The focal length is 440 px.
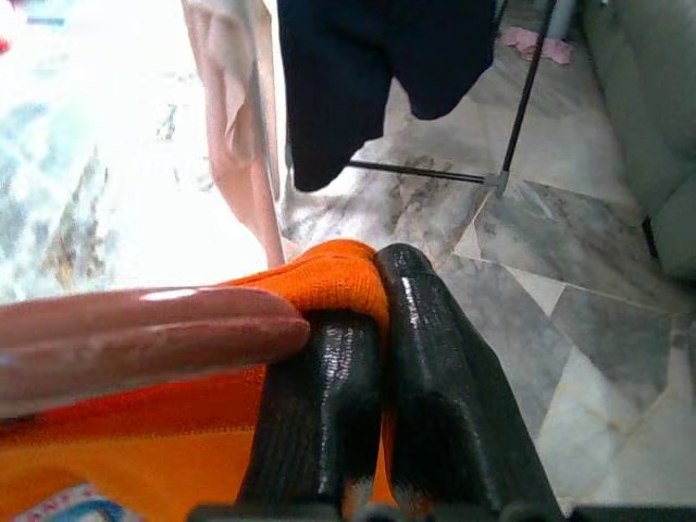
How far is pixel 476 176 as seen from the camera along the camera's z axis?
1.096m

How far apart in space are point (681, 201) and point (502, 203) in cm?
35.1

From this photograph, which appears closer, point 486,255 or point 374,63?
point 374,63

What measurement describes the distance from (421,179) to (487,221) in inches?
7.88

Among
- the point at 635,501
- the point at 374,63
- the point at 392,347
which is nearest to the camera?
the point at 392,347

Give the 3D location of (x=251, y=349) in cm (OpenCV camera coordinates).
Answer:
(-1.4, 1.3, 6.3)

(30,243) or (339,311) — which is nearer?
(339,311)

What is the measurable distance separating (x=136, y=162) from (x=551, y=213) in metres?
1.070

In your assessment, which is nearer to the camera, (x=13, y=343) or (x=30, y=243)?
(x=13, y=343)

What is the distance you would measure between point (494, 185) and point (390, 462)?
111.4 centimetres

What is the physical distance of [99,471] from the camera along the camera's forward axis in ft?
0.398

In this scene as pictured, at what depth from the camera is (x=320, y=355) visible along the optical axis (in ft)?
0.199

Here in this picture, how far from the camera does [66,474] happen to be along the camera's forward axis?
0.408ft

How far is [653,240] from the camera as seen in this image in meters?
0.979

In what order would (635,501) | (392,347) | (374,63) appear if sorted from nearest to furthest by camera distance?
1. (392,347)
2. (374,63)
3. (635,501)

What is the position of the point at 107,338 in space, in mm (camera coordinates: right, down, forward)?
(-38, 13, 69)

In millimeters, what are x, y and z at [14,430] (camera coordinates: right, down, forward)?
(-83, 43, 109)

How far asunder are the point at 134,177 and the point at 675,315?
4.236 ft

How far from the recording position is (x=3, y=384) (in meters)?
0.066

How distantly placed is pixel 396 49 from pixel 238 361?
493mm

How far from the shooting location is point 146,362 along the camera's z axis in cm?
7.0

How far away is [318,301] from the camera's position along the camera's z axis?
66 millimetres

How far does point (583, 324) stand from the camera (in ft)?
2.941
